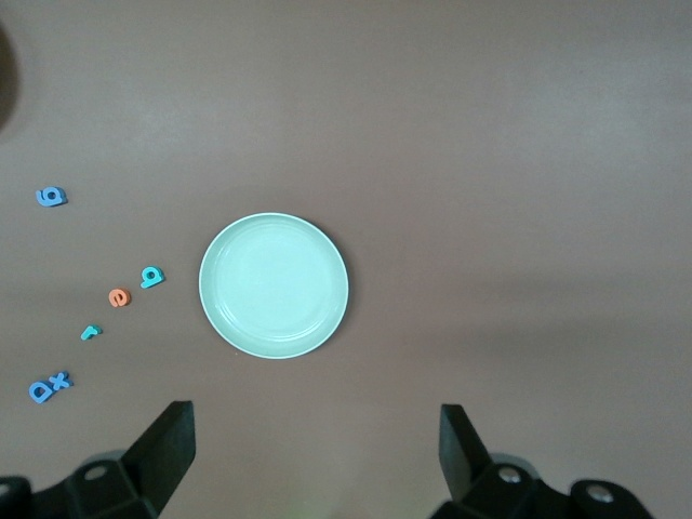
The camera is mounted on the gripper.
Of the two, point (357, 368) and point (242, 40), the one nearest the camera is point (242, 40).
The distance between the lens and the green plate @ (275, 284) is 575mm.
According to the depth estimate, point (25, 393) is 623mm from the camera.
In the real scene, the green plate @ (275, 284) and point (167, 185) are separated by 196mm, point to point.
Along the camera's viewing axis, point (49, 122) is 546mm out.
